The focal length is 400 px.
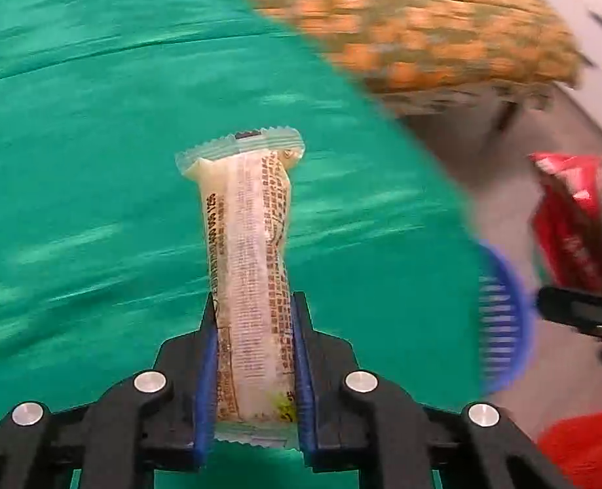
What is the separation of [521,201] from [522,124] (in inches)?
18.47

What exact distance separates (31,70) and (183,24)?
0.523ft

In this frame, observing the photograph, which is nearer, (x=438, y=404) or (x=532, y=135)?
(x=438, y=404)

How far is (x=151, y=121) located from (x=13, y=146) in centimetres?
10.2

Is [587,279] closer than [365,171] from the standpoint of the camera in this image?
Yes

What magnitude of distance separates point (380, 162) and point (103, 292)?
0.198 metres

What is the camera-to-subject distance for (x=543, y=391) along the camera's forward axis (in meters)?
0.732

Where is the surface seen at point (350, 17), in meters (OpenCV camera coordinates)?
(0.083, -0.345, 0.543)

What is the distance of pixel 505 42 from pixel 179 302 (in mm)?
875

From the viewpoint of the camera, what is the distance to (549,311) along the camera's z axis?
151 mm

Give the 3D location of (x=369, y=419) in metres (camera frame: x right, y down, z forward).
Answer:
(0.014, 0.034, 0.071)

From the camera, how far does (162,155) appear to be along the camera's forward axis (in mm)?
239

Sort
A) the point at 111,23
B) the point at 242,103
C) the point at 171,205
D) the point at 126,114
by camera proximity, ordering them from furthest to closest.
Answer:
the point at 111,23, the point at 242,103, the point at 126,114, the point at 171,205

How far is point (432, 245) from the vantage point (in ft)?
0.787

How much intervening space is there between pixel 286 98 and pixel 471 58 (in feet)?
1.825

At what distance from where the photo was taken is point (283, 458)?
15.4 centimetres

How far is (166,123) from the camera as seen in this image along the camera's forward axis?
25.8 centimetres

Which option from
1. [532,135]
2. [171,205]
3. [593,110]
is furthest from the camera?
[593,110]

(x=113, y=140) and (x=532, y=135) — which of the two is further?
(x=532, y=135)

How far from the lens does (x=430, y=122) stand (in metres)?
1.149

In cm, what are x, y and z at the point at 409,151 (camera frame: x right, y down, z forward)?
(8.2, -6.8, 28.6)

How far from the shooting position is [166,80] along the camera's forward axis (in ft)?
0.938

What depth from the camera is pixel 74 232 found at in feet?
0.632
